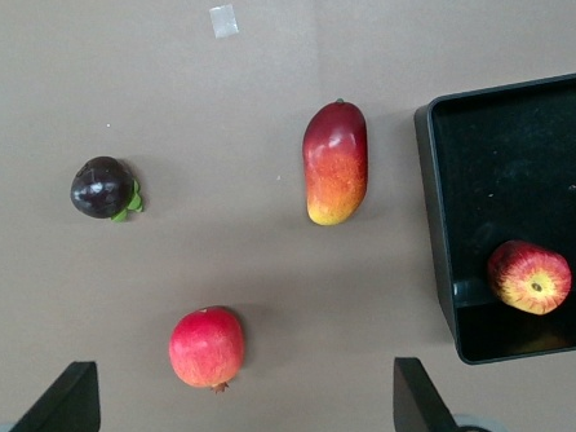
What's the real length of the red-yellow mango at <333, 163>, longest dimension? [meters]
I'd say 0.117m.
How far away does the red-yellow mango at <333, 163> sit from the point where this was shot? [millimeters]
It's roughly 467mm from the lens.
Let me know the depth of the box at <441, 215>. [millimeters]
Estimated at 440mm.
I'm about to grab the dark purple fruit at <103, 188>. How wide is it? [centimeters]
About 5.7cm.
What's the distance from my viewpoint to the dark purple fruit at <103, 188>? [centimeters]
That's 48.3cm.
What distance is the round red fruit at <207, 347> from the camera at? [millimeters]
The depth is 493mm.
